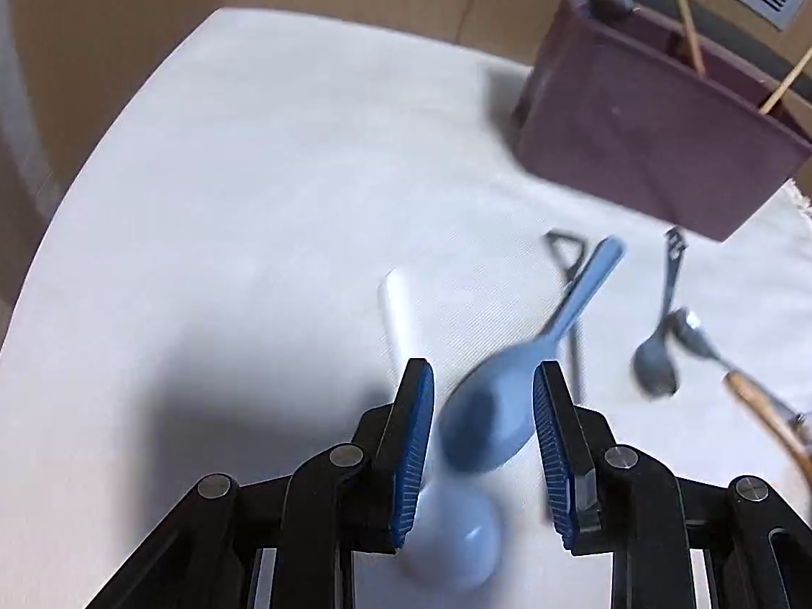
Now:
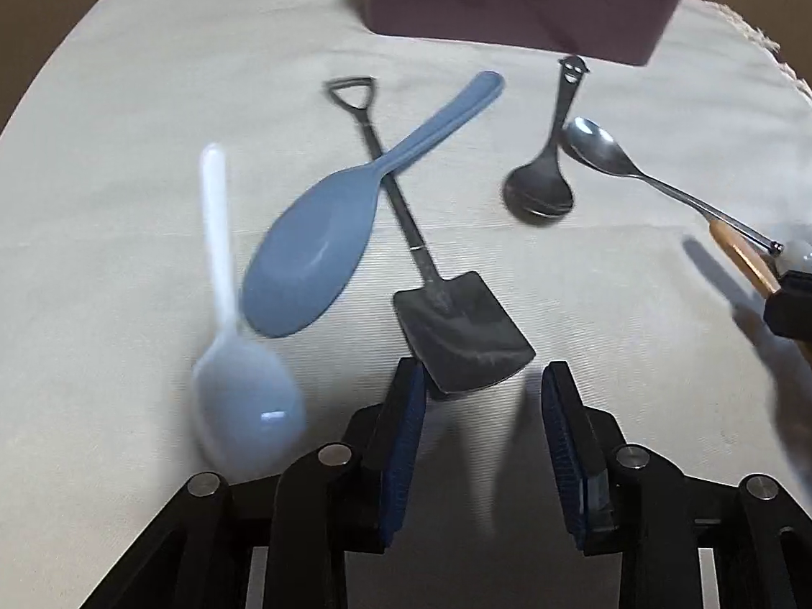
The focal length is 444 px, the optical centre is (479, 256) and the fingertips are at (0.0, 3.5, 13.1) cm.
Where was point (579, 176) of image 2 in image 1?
[679, 356]
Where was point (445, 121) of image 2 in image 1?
[589, 288]
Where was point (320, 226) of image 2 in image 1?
[514, 385]
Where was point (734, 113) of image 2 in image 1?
[783, 292]
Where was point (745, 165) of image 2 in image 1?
[785, 343]
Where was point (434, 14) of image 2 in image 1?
[568, 159]
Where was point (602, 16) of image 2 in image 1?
[704, 196]
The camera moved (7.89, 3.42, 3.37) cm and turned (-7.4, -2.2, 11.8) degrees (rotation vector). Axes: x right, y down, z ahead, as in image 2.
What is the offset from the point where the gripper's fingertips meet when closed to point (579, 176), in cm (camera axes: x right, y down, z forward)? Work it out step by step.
In image 1: (679, 356)
Lens distortion: too large to triangulate
Depth ≈ 18.2 cm
Right of the camera ≈ 4.2 cm
Down from the camera ≈ -3.4 cm
From the fingertips = (right, down, depth) - fingertips = (4.2, -3.4, 18.2) - (0.0, 3.5, 13.1) = (4.2, -6.9, 5.1) cm
Between the fingers? no
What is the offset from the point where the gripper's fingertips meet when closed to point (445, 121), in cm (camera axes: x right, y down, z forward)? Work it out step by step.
In image 1: (589, 288)
Lens distortion: small
With the camera's turn undone = (589, 288) rotated by (7.4, 2.2, -11.8) degrees = (606, 206)
Disparity in x = 606 - 445 = 161 px
Pixels from centre = 606 - 479 = 127 px
Depth = (focal length × move right - pixels from centre × move ahead) / disparity = (444 × 7.89 - 127 × 3.37) / 161 = (3503.16 - 427.99) / 161 = 3075.17 / 161 = 19.1 cm
Right of the camera ≈ -1.5 cm
Down from the camera ≈ -6.0 cm
From the fingertips = (right, down, depth) - fingertips = (-1.5, -6.0, 19.1) - (0.0, 3.5, 13.1) = (-1.5, -9.5, 6.0) cm
Between the fingers? no
